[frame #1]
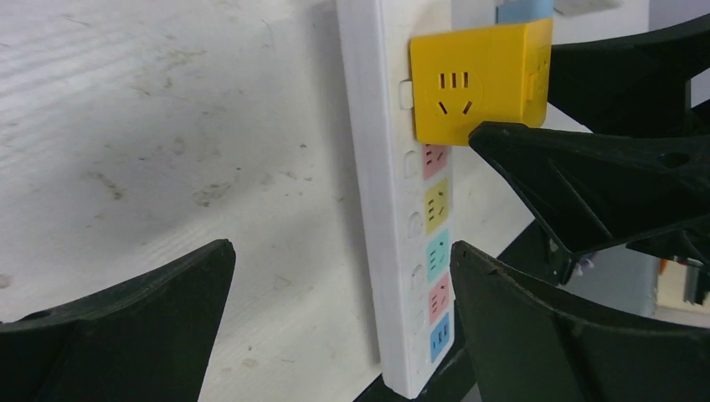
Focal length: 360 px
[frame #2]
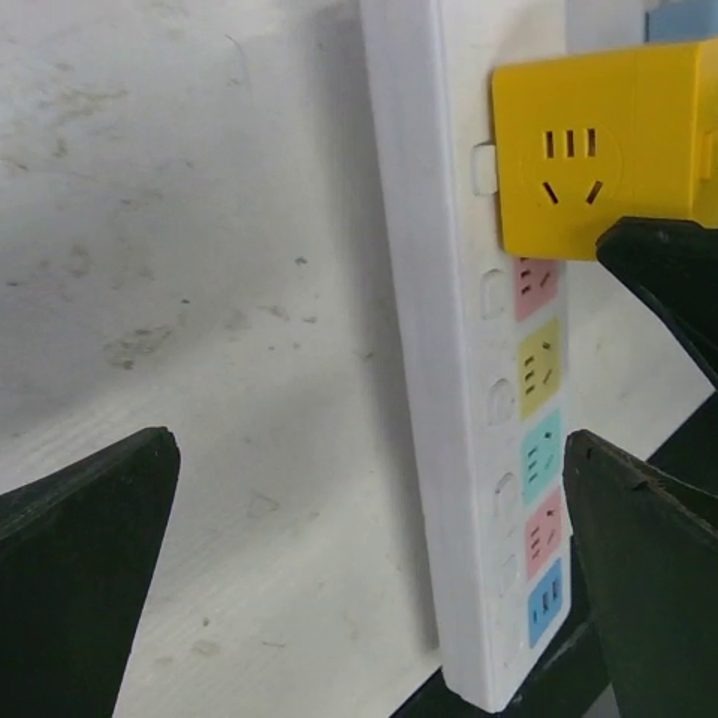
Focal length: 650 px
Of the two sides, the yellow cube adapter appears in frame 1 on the right.
